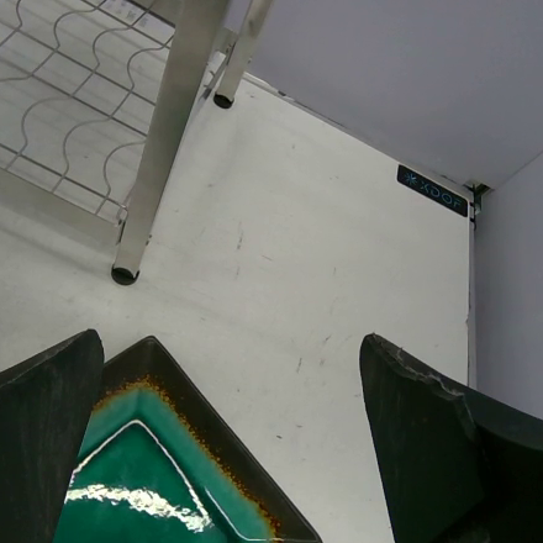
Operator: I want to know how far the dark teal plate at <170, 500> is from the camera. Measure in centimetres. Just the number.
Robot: 34.5
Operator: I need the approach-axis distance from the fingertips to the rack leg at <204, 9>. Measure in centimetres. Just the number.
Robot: 14.7
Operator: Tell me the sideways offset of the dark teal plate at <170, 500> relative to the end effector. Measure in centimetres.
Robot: left: 5.0
